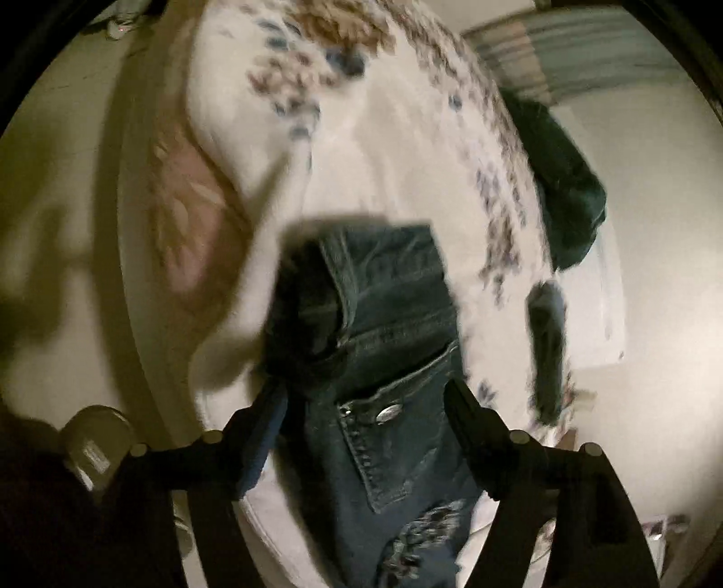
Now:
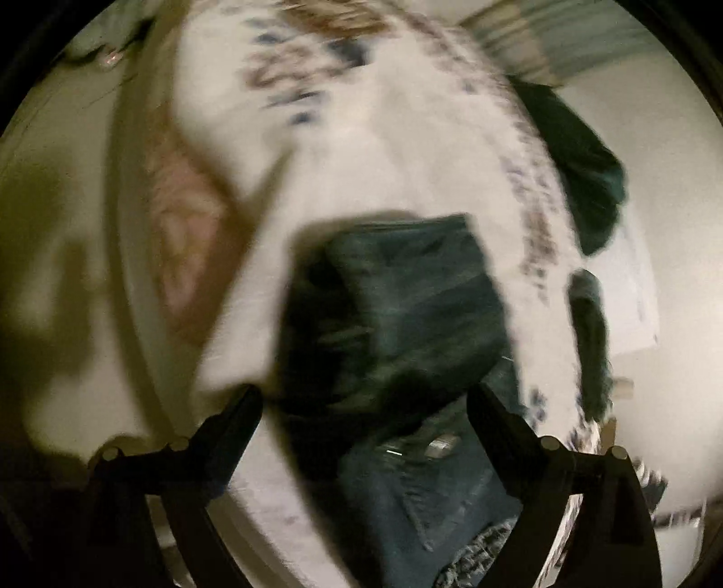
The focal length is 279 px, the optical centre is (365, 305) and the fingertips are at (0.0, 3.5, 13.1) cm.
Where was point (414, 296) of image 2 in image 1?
[376, 286]
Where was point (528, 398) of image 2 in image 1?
[477, 390]
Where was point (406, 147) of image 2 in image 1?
[386, 157]
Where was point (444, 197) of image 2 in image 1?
[416, 205]
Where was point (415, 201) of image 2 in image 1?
[389, 207]
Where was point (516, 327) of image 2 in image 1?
[469, 325]
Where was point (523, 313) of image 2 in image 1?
[477, 314]
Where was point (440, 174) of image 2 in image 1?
[414, 184]
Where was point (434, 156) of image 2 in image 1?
[411, 167]
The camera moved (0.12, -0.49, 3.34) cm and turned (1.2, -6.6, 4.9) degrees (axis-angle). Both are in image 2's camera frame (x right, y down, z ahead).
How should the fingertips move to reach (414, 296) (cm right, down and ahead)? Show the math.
Same point in image 1: (376, 286)
Lens distortion: small
Without the rotation = (376, 286) rotated by (-1.2, 6.6, -4.9) degrees = (407, 289)
Disparity in x = 407 - 414 = -7 px, too small to triangulate
Estimated depth ≈ 15.0 cm
Right of the camera = (x - centre x) · depth / focal length = (414 - 365) · 15.0 / 279 = 2.6 cm
Down from the camera = (y - centre y) · depth / focal length = (296 - 305) · 15.0 / 279 = -0.5 cm
Offset = (right, down, depth) - fingertips = (2.6, -0.5, 15.0) - (0.0, 3.5, 13.1) = (2.6, -4.0, 1.9) cm
Would closing now pinch that exact spot? no
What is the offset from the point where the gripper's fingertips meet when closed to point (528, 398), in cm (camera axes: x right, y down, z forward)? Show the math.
Same point in image 1: (477, 390)
Lens distortion: too large to triangulate
Estimated depth ≈ 27.6 cm
Right of the camera ≈ 19.5 cm
Down from the camera ≈ 11.1 cm
Offset = (right, down, depth) - fingertips = (19.5, 11.1, 27.6) - (0.0, 3.5, 13.1) = (19.5, 7.6, 14.5) cm
Would closing now pinch that exact spot? no
